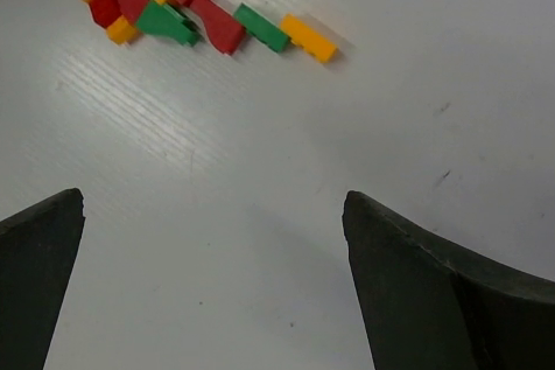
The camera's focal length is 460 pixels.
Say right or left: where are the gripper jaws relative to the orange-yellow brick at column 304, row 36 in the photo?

left

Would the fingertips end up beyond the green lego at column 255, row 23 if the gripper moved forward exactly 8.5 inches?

yes

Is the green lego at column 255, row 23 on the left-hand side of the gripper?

no

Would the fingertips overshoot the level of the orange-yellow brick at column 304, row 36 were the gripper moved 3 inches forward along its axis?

no

